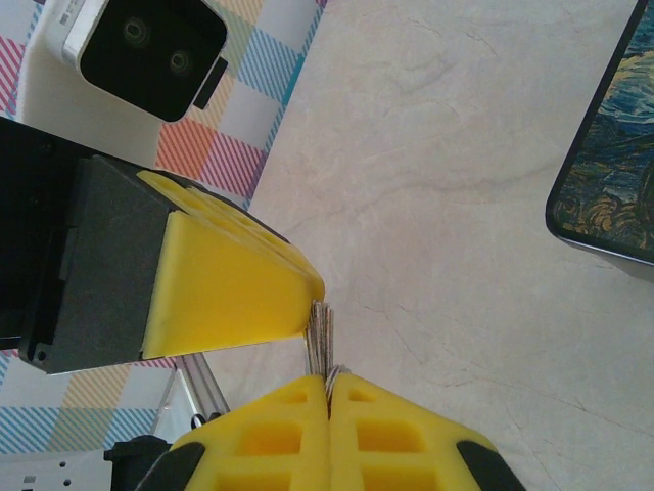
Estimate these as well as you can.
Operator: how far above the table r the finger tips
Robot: 0.197 m
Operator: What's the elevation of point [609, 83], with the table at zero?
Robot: 0.085 m
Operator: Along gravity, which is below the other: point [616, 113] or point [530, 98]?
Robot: point [530, 98]
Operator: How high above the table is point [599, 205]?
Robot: 0.086 m
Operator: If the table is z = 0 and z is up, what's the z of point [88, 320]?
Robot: 0.244 m
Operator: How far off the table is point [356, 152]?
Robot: 0.000 m
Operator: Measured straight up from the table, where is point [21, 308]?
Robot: 0.258 m
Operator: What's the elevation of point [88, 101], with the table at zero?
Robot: 0.258 m
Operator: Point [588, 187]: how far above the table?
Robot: 0.087 m
